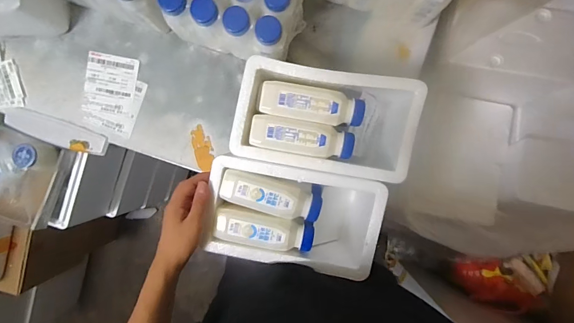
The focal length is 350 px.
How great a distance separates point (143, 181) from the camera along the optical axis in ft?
3.38

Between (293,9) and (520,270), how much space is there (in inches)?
41.17

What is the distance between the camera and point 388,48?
659 millimetres

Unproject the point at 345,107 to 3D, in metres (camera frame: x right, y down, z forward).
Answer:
(0.083, -0.077, 0.510)

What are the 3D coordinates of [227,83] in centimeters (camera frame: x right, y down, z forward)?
(-11.5, -14.8, 67.0)

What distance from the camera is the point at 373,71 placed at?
66.0 cm

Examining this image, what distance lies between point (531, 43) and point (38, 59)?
969 millimetres

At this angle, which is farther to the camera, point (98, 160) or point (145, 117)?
point (98, 160)

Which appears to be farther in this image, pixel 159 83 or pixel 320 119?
pixel 159 83

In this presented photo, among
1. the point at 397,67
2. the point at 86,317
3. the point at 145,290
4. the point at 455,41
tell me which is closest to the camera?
the point at 145,290

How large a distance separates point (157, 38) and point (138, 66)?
64 millimetres

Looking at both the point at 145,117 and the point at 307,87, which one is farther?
the point at 145,117

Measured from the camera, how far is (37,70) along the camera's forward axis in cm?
66.9

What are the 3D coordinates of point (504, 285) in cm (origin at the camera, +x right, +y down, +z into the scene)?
(65.6, 37.5, 108.1)

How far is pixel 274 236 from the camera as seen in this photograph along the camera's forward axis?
514 millimetres

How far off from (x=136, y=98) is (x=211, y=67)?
0.517 ft

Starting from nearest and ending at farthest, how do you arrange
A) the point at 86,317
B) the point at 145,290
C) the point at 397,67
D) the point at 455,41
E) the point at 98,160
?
1. the point at 145,290
2. the point at 397,67
3. the point at 455,41
4. the point at 98,160
5. the point at 86,317

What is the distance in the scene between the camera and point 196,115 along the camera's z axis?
2.192 ft

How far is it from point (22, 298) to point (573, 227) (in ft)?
4.89

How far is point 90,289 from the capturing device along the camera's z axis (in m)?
1.51

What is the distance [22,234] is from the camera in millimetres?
884

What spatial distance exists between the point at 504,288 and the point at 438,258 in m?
0.28

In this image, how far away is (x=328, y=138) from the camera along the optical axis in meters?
0.51
